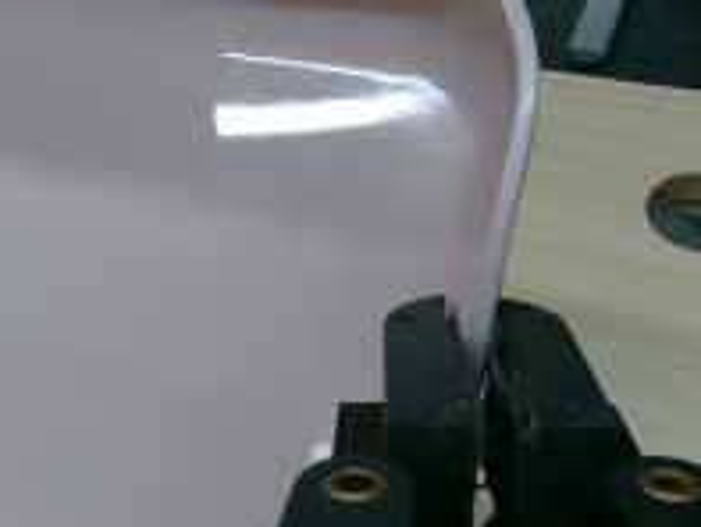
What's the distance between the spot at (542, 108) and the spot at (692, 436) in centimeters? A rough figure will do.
19

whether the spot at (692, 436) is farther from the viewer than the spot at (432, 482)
yes

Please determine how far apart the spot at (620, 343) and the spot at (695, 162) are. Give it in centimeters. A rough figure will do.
11

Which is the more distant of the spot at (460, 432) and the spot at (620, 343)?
spot at (620, 343)

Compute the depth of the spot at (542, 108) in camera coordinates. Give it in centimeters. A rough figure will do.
40

